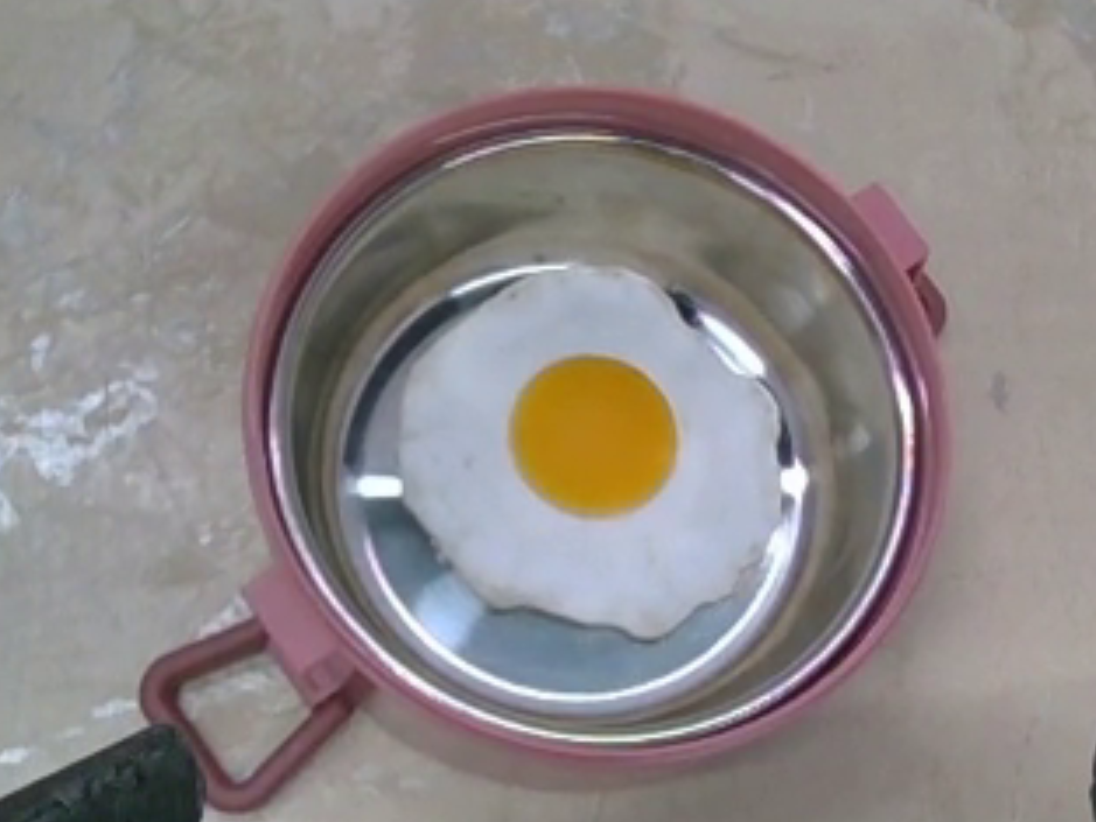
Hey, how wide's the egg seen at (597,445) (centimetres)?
9.2 centimetres
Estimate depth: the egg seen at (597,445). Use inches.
14.1 inches
